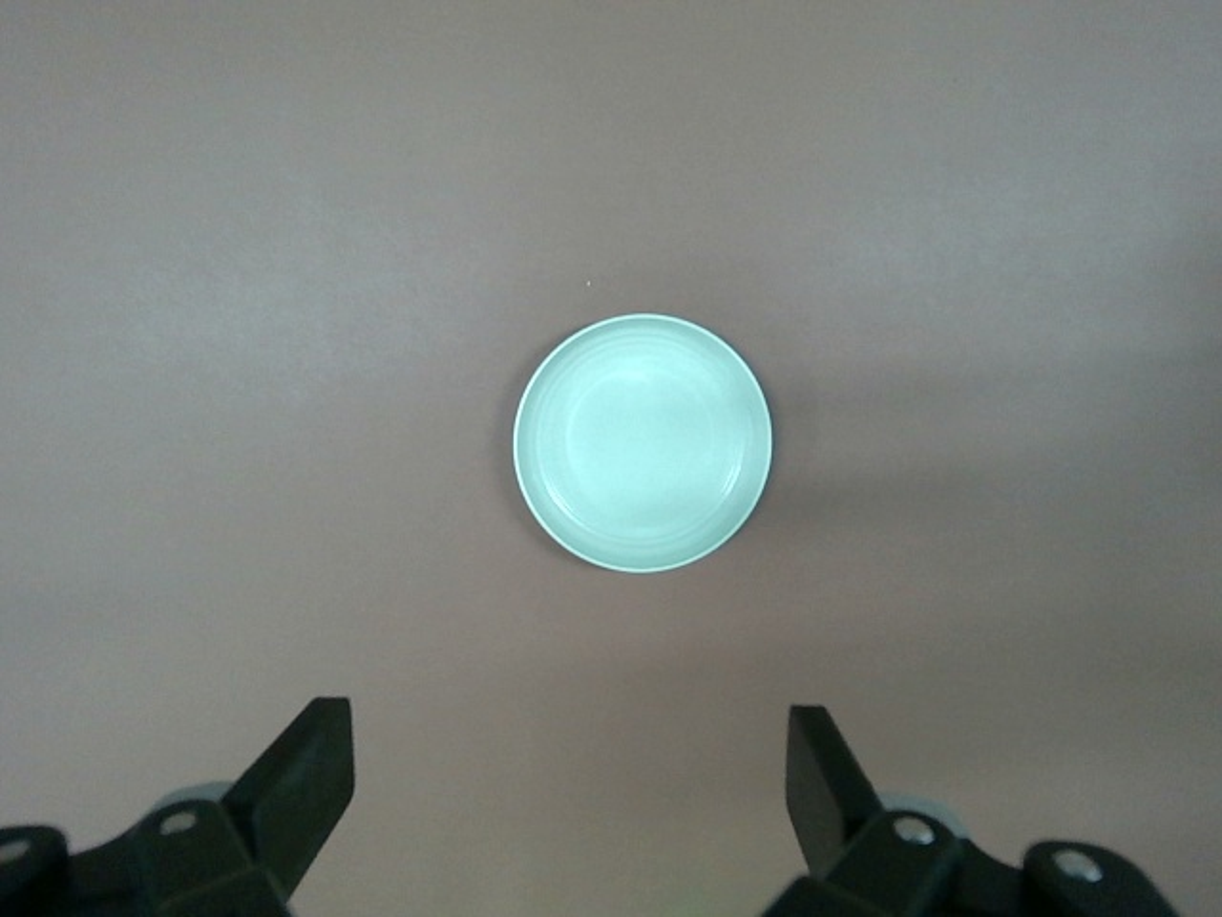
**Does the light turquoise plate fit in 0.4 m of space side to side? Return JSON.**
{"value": true}

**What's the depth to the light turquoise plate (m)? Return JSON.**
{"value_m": 0.537}

